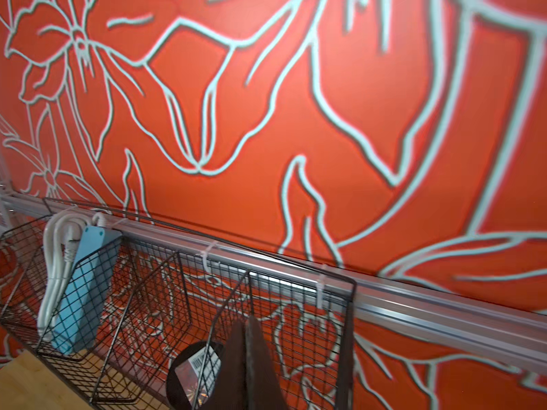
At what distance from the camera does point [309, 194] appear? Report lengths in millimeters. 250 mm.
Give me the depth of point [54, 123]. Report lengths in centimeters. 36.6 cm.
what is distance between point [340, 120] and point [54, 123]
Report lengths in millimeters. 484 mm.
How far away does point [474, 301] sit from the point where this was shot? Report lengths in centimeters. 22.8 cm.
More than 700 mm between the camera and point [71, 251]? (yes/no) No.
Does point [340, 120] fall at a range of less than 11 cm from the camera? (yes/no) No.
